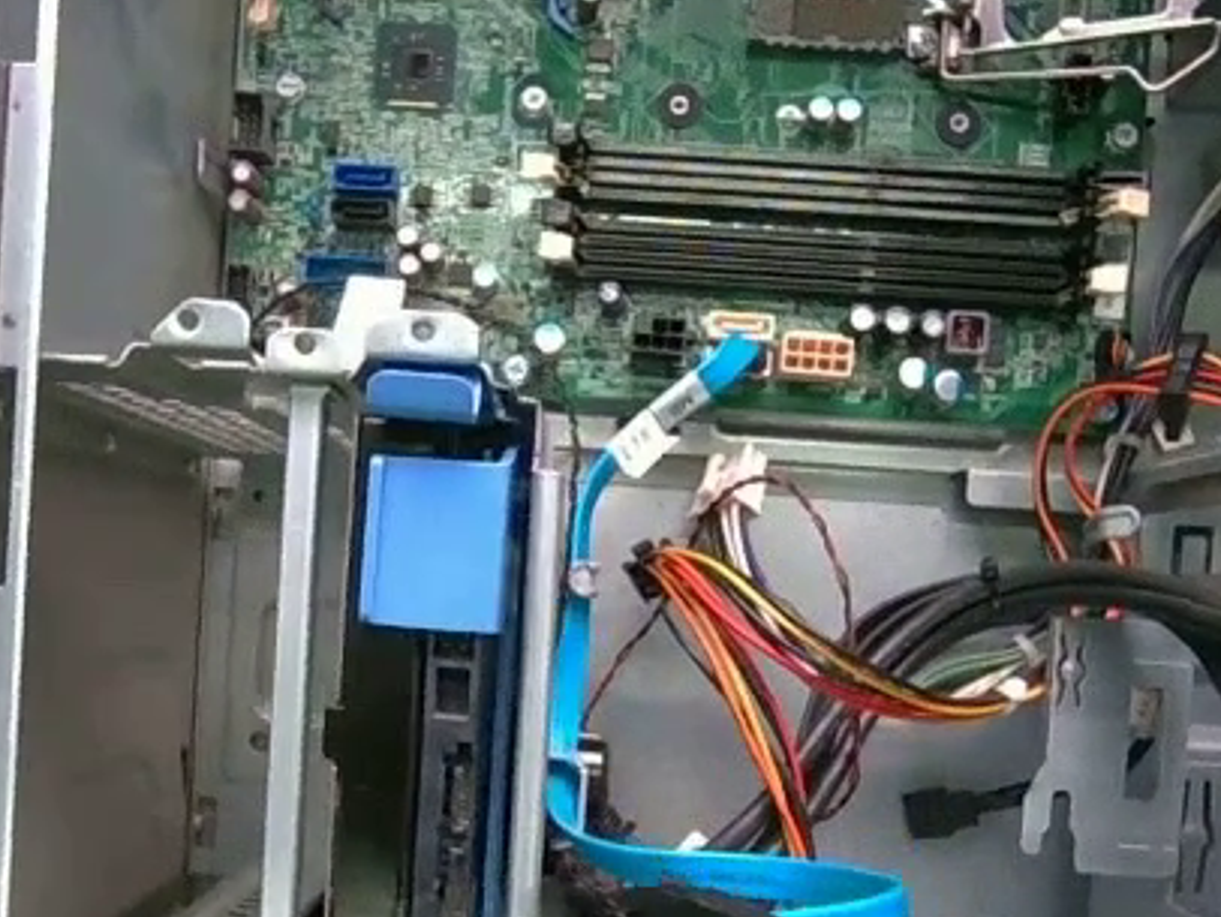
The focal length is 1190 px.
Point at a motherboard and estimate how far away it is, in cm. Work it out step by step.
Pixel: (636, 118)
Endpoints: (237, 129), (1142, 162)
Apparent span = √((1142 − 237)² + (162 − 129)²) = 906 px
Real span ≈ 24.3 cm
Depth = focal length × real span / apparent span = 1190 × 24.3 / 906 = 31.9 cm
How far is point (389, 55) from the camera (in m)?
0.32
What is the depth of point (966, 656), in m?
0.32
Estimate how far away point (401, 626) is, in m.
0.19
